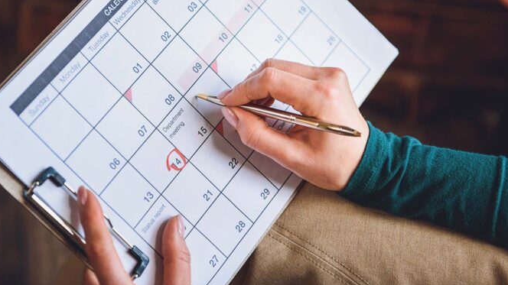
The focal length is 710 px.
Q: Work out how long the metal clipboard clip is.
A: 10.6 centimetres
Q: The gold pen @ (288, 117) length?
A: 13.1 centimetres
